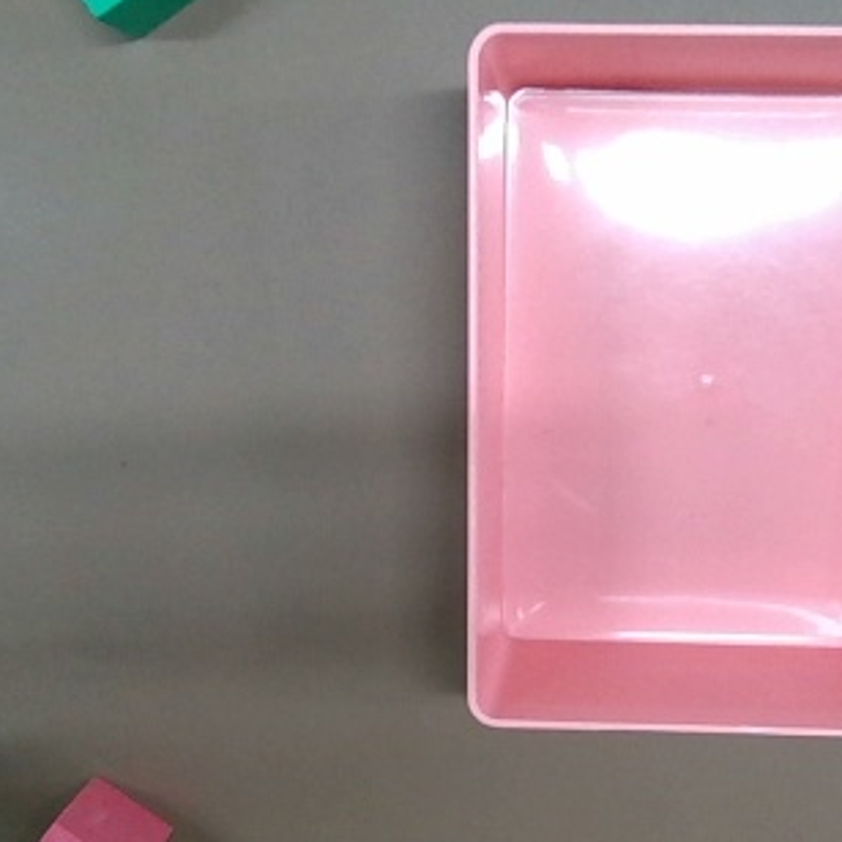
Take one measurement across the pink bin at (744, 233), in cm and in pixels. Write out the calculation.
Actual size ≈ 32.5 cm
Edge pixels: (754, 730), (758, 27)
Apparent size = sqrt((758 - 754)^2 + (730 - 27)^2) = 703 px
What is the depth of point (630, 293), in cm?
56.1
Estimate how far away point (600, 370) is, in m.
0.574
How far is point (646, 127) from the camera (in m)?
0.536
